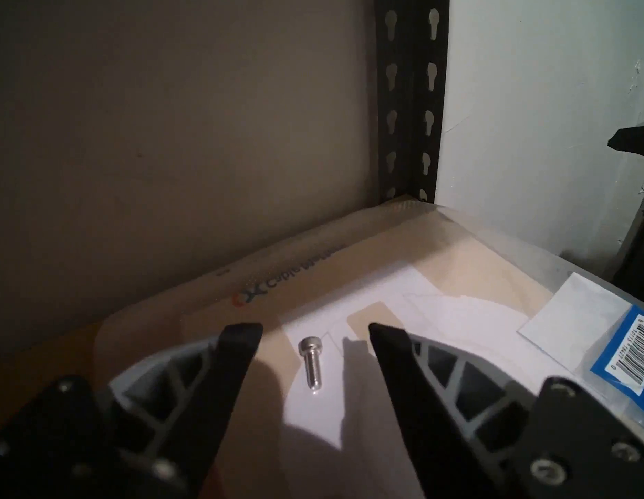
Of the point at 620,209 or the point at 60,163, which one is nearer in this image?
the point at 60,163

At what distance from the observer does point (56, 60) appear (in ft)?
0.51

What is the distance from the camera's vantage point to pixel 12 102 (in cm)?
15.3

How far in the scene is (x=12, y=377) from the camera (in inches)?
8.21

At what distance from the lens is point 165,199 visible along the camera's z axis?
23.4cm

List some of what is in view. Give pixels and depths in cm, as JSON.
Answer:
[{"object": "small silver round-headed screw", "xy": [312, 362], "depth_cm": 15.1}]

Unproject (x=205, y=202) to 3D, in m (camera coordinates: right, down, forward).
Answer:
(-0.089, -0.036, 0.251)

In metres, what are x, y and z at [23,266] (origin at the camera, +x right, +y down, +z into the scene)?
(-0.210, 0.013, 0.204)

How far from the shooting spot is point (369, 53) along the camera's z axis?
246 mm

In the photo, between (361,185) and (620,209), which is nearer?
(361,185)

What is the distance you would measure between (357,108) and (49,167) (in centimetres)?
22.7

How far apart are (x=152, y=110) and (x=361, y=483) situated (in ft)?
0.74

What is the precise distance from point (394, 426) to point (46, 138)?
24.1 cm

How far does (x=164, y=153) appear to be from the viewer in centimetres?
21.7

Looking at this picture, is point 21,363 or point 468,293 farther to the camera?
point 21,363

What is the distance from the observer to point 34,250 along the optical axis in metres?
0.20

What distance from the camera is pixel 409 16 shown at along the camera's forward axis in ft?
0.73

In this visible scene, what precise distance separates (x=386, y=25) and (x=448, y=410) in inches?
9.94
